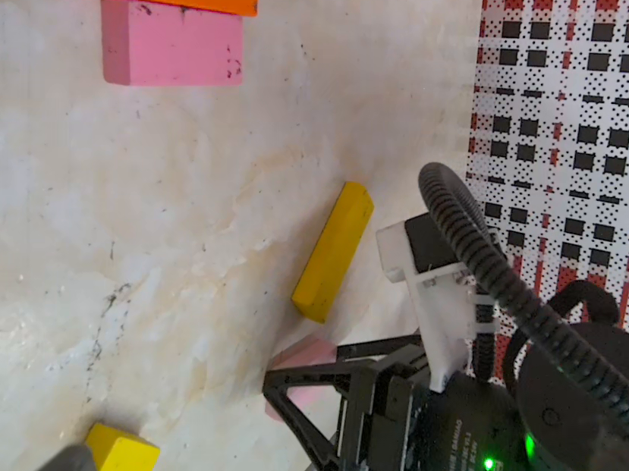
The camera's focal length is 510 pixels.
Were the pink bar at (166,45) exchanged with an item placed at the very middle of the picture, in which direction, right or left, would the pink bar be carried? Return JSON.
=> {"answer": "right"}
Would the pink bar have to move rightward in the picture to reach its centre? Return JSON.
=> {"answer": "yes"}
